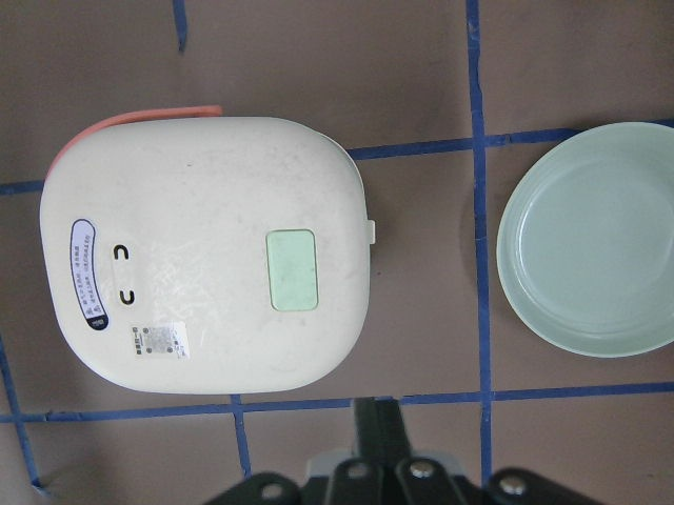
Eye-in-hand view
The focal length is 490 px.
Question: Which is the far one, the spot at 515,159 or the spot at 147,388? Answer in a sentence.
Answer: It's the spot at 515,159.

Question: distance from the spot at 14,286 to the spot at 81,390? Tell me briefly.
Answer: 4.9 inches

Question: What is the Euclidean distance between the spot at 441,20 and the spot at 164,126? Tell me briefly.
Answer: ~10.1 inches

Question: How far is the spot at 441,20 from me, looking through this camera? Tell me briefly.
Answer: Roughly 15.7 inches.

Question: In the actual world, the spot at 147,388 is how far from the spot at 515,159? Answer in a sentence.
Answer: I'd say 13.2 inches.

